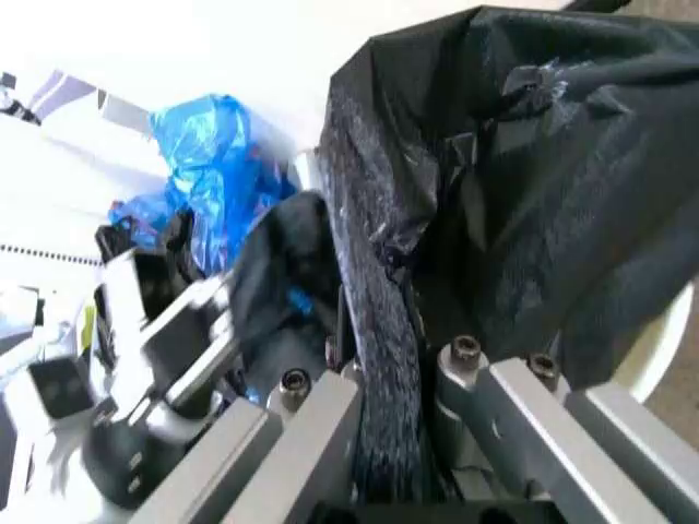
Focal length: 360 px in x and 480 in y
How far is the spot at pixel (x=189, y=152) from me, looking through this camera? Estimated at 27.0 in.
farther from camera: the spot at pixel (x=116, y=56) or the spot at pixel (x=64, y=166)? I think the spot at pixel (x=64, y=166).
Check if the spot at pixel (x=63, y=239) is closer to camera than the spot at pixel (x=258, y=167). Nope
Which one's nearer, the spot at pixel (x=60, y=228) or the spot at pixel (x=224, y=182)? the spot at pixel (x=224, y=182)
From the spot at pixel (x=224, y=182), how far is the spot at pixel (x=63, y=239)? Around 26.3 in, point to point.
